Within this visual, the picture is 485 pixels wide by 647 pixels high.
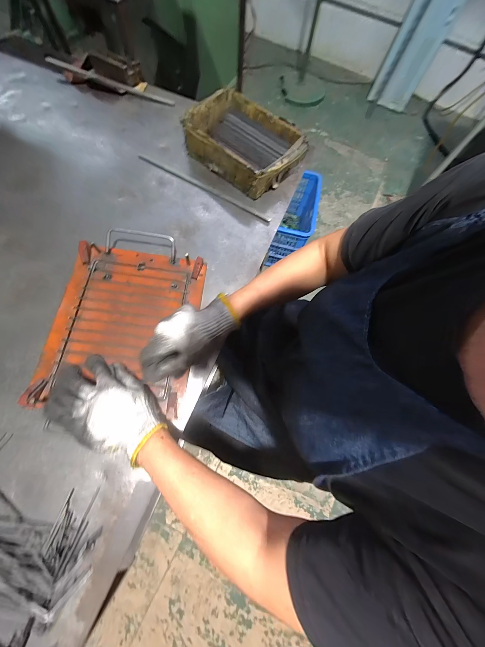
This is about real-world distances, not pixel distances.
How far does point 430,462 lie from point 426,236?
0.186m

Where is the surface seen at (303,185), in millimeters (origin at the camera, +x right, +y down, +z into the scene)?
(321, -723, 1226)

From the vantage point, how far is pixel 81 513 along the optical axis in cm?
34.3

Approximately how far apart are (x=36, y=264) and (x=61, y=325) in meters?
0.151

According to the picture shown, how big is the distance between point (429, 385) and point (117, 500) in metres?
0.439

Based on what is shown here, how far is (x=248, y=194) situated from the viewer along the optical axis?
0.553 metres

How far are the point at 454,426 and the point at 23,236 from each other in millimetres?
728

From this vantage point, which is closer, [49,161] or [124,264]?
[124,264]

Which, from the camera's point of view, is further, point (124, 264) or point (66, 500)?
point (124, 264)

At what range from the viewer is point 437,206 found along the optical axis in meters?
0.213

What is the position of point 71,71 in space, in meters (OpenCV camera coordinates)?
(-0.449, -0.662, 0.615)

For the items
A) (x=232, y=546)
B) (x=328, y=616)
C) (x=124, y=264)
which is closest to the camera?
(x=328, y=616)

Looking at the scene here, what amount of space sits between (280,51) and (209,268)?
2.515 meters

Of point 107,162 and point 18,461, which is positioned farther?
point 107,162

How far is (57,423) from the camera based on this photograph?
0.345 m

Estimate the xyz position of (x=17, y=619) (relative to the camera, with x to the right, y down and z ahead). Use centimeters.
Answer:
(-28.4, 37.4, 29.6)

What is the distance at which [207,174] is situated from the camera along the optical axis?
567 millimetres

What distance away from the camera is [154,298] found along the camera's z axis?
446 millimetres

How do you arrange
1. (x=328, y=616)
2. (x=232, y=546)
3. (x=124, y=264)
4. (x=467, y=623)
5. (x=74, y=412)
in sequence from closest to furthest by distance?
1. (x=467, y=623)
2. (x=328, y=616)
3. (x=232, y=546)
4. (x=74, y=412)
5. (x=124, y=264)

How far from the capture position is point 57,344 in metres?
0.403

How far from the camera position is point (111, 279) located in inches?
17.77

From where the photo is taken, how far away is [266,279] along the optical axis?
1.135ft

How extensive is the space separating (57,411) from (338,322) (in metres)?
0.417
